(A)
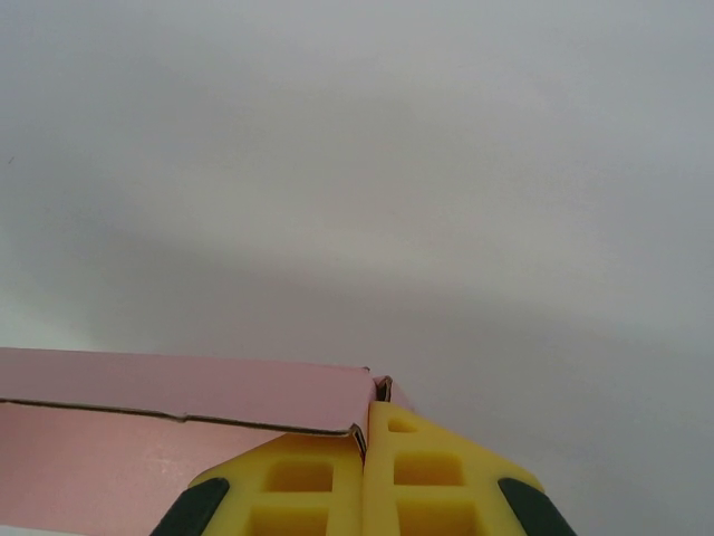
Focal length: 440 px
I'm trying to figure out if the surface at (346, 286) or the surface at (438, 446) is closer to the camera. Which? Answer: the surface at (438, 446)
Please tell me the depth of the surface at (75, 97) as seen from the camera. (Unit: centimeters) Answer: 34 centimetres
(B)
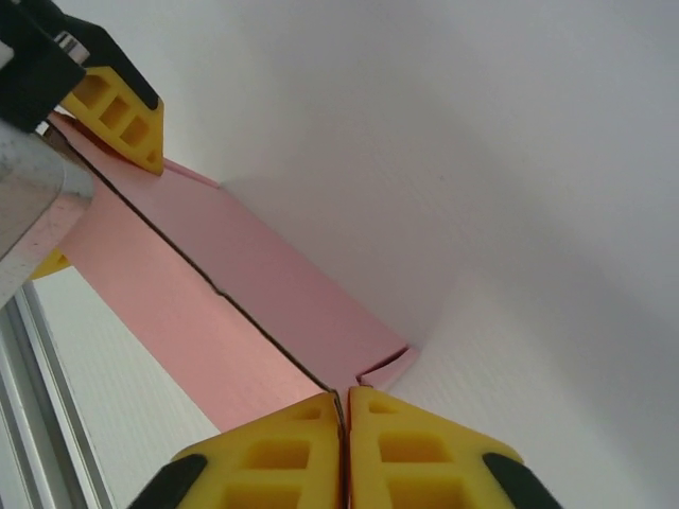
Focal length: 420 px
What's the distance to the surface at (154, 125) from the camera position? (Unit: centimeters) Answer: 16 centimetres
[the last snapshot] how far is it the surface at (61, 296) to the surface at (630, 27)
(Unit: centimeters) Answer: 36 centimetres
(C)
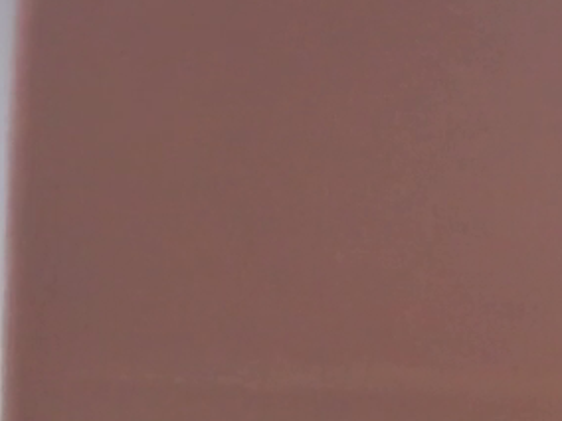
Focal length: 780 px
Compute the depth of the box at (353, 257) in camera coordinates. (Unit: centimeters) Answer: 6 centimetres
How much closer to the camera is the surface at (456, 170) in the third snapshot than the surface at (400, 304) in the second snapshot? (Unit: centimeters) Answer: 15 centimetres
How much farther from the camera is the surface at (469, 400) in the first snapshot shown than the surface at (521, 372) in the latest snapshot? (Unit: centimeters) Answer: 13 centimetres
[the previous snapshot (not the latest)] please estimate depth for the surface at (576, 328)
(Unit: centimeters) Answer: 18 centimetres
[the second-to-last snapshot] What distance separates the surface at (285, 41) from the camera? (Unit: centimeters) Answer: 25 centimetres
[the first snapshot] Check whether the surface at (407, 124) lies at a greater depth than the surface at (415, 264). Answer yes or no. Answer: yes
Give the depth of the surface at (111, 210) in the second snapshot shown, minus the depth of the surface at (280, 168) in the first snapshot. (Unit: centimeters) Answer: -15 centimetres
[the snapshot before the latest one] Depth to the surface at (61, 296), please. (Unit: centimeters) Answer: 28 centimetres
